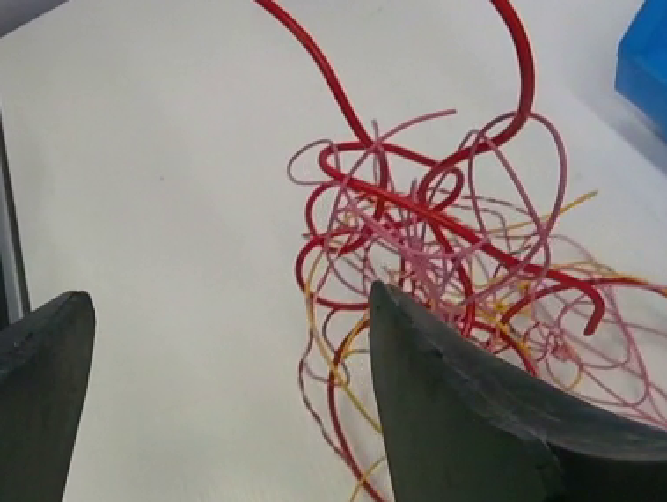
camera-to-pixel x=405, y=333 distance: 5 inches
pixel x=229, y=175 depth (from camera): 17 inches
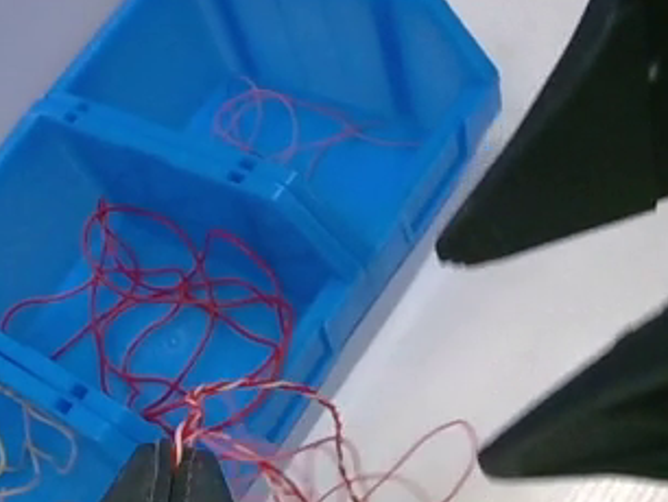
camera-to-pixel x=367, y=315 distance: 21 inches
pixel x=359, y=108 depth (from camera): 25 inches
